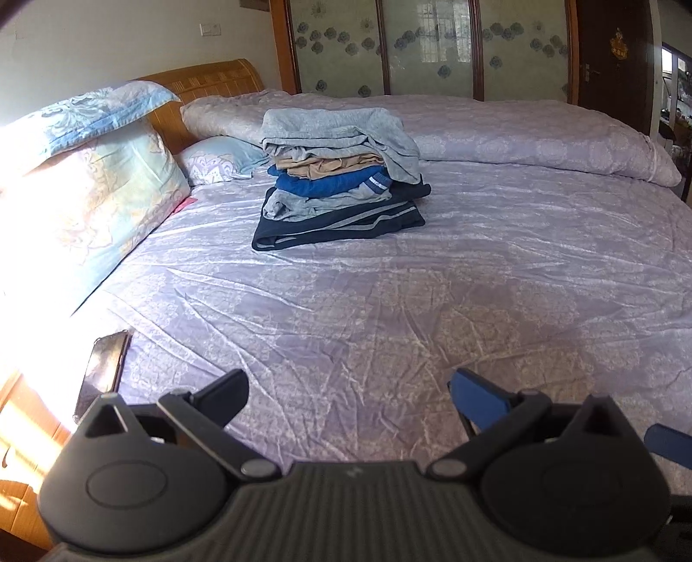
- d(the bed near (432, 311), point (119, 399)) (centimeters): 37.5
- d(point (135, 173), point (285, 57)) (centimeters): 187.4
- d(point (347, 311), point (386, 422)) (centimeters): 17.2
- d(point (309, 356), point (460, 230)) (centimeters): 36.7
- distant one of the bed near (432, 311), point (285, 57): point (285, 57)
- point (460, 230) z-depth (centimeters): 56.1
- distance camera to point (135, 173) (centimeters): 65.1
